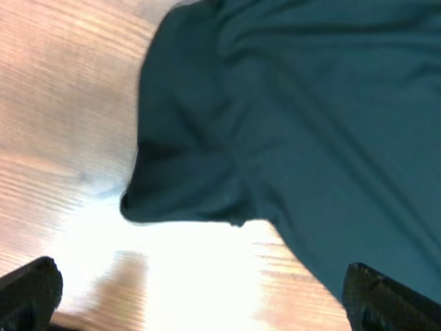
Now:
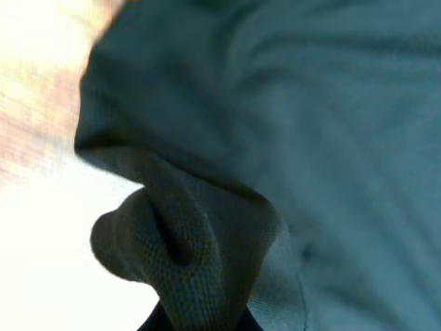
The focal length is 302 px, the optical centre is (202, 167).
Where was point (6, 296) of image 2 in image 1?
[98, 202]
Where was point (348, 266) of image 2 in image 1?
[313, 175]
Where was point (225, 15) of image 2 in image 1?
[217, 21]
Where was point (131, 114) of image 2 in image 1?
[168, 82]
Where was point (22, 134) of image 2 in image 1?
[109, 98]
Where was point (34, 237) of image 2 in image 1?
[115, 161]
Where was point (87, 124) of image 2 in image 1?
[144, 89]
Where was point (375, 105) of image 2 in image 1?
[313, 65]
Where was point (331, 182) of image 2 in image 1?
[292, 117]
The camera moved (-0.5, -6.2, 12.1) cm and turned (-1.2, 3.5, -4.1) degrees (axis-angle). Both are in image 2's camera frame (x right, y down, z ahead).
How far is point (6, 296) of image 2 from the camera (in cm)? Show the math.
Same point in image 1: (98, 202)
Lens distortion: small
With the camera's turn undone = (98, 202) rotated by (1.2, -3.5, 4.1) degrees = (75, 188)
Parallax in y = 188 - 296 = -108 px
Pixels from centre = 188 - 167 = 21 px
Depth = (focal length × move down - pixels from centre × move ahead) / parallax = (302 × (-6.2) - 21 × 12.1) / (-108) = (-1872.4 - 254.1) / (-108) = -2126.5 / (-108) = 19.7 cm
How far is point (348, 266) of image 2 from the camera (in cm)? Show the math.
Same point in image 1: (313, 175)
Lens distortion: small
With the camera's turn undone = (313, 175) rotated by (1.2, -3.5, 4.1) degrees = (292, 176)
Parallax in y = 176 - 266 = -90 px
Pixels from centre = 176 - 167 = 9 px
Depth = (focal length × move down - pixels from centre × move ahead) / parallax = (302 × (-6.2) - 9 × 12.1) / (-90) = (-1872.4 - 108.9) / (-90) = -1981.3 / (-90) = 22.0 cm
